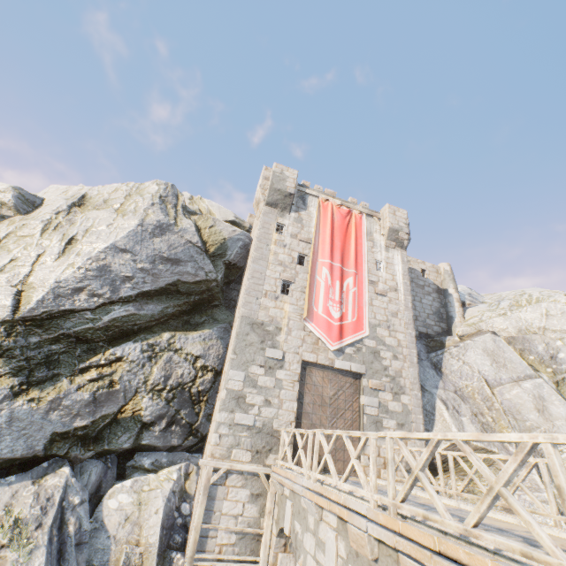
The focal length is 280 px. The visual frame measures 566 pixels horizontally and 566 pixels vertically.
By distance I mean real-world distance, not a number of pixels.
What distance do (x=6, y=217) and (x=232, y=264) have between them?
37.7 ft

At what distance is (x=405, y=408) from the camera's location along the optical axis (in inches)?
501

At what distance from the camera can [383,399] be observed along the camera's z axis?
12.6 m

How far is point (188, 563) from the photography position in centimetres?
824

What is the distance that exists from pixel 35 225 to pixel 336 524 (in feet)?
51.2

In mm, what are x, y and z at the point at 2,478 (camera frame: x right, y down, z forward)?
(-8503, 5905, 8570)

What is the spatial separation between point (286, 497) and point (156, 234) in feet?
37.5

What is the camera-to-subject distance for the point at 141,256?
12.1 m

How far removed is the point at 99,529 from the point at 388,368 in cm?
1198

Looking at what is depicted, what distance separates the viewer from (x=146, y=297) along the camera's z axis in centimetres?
1197

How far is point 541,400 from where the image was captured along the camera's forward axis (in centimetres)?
1382

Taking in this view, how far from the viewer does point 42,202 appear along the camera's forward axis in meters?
16.0

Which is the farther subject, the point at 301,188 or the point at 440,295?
the point at 440,295

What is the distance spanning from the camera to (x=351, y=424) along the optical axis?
11875mm

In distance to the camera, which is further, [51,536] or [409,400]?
[409,400]

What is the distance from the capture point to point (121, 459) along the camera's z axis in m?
10.5

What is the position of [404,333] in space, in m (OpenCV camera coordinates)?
(6.24, 2.61, 14.52)

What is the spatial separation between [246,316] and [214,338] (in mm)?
2069

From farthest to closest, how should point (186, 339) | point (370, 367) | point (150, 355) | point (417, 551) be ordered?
1. point (370, 367)
2. point (186, 339)
3. point (150, 355)
4. point (417, 551)

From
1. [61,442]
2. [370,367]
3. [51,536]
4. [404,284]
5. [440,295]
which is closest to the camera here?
[51,536]

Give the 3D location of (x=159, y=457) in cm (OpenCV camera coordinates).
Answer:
(-466, 660, 1070)

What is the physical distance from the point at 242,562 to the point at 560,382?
17590 mm

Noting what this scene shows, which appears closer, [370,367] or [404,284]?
[370,367]
